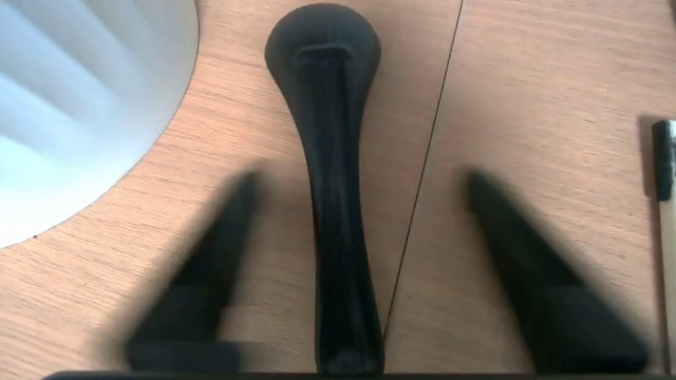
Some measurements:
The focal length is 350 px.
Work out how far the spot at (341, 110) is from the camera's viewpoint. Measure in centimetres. The distance from the camera to the spot at (341, 110) is 13.4cm.
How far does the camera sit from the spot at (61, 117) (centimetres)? From where the picture was taken, the spot at (61, 117) is about 13.2cm away.
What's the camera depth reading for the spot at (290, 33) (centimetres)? Measured from the camera, the spot at (290, 33) is 14.6cm away.
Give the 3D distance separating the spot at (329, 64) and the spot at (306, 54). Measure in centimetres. The vector from the spot at (329, 64) to the spot at (306, 54) has a length of 1.1cm.
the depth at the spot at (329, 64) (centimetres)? The spot at (329, 64) is at a depth of 13.9cm.
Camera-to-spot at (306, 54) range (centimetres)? The distance from the camera to the spot at (306, 54) comes out to 14.1cm.
